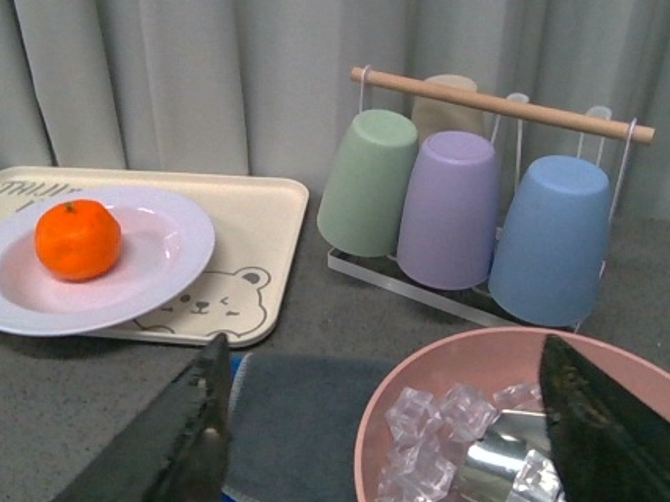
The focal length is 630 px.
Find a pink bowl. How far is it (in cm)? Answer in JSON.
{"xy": [490, 360], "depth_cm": 38.0}
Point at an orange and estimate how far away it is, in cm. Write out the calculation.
Position in the image: (79, 237)
Endpoints: (35, 240), (120, 240)
Size in pixels = 120 − 35 = 85 px
Physical size ≈ 7.2 cm
Distance from the camera = focal length × physical size / size in pixels = 630 × 7.2 / 85 = 53.4 cm
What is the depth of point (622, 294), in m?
0.566
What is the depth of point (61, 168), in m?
0.744
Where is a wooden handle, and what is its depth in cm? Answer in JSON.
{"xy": [529, 112], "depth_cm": 49.4}
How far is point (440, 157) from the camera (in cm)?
44.5
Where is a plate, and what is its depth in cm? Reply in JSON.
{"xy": [5, 289], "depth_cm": 52.9}
